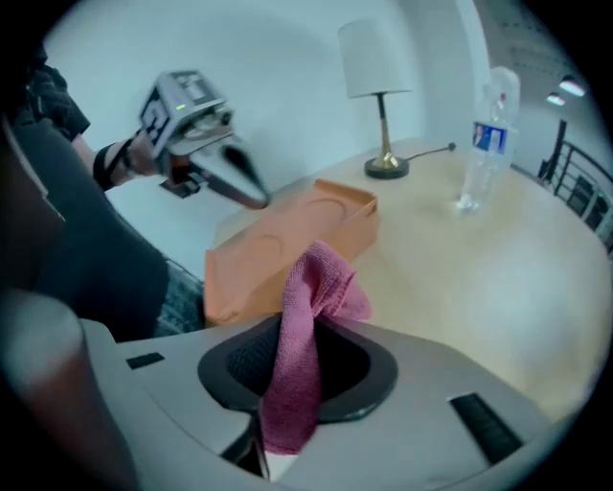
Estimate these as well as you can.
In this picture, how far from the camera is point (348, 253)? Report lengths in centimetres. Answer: 19.6 centimetres
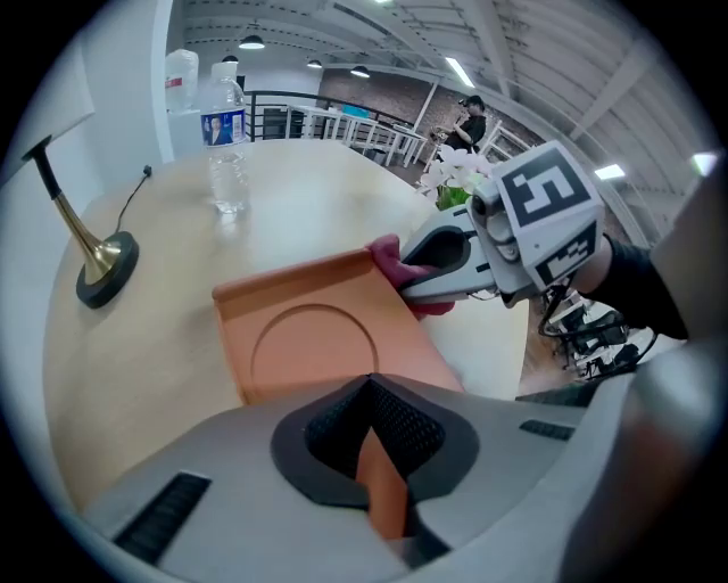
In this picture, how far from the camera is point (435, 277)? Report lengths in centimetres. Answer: 15.8 centimetres
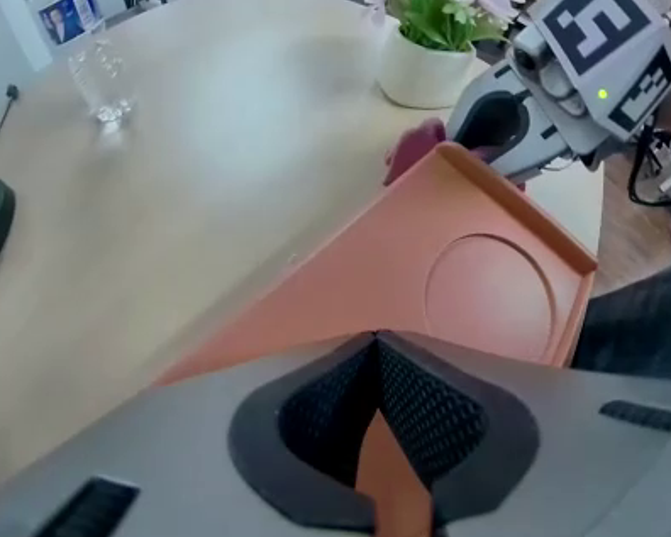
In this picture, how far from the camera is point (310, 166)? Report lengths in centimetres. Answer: 23.0 centimetres
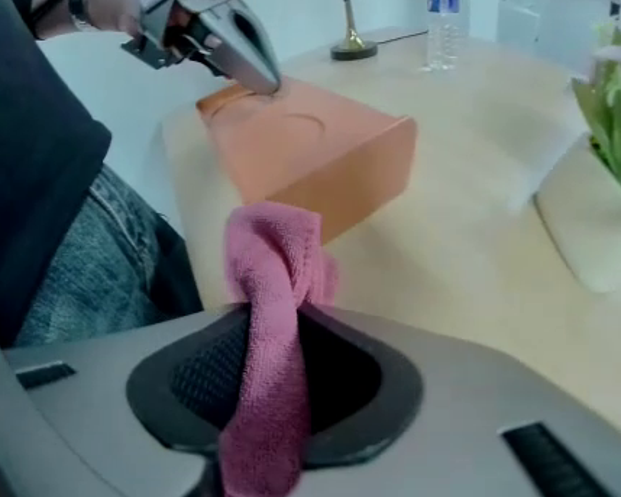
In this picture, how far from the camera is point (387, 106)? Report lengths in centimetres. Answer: 28.4 centimetres
